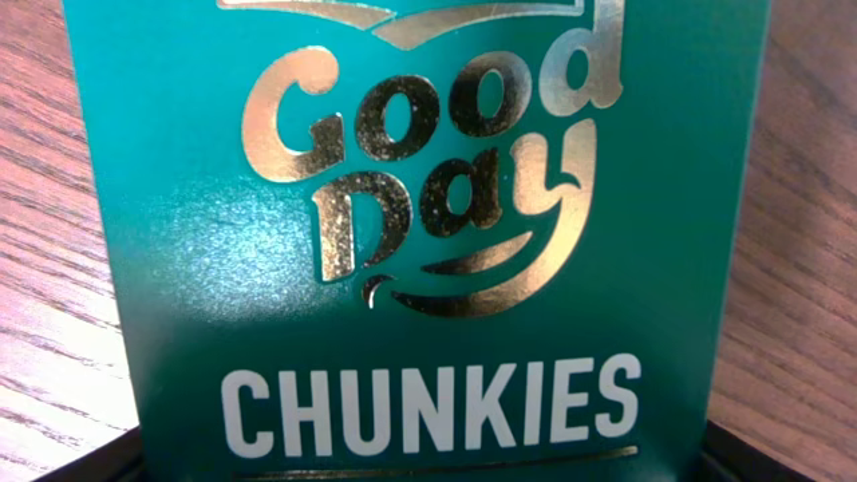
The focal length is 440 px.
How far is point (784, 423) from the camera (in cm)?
11.6
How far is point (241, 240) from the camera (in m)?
0.055
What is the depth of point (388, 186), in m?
0.055
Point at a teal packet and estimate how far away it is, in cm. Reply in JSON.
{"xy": [418, 182], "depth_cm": 5.5}
